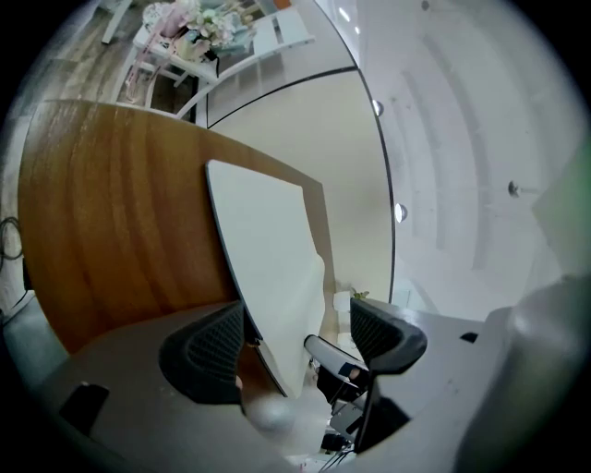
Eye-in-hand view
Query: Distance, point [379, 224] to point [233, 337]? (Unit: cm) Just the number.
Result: 56.2
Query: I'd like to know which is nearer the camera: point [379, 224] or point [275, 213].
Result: point [275, 213]
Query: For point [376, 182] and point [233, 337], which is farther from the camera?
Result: point [376, 182]
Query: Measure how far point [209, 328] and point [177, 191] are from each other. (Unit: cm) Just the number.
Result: 7.4
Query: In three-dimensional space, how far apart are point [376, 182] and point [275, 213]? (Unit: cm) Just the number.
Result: 47.0
